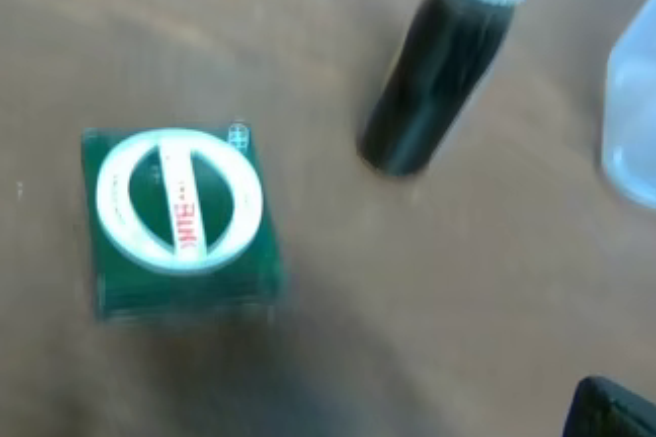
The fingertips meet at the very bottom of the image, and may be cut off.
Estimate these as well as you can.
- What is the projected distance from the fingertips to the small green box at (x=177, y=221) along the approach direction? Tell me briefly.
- Approximately 0.12 m.
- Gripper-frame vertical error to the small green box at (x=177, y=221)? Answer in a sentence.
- The gripper should go 0.03 m down.
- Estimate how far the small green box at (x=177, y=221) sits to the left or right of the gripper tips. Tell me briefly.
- Looks like 0.02 m left.
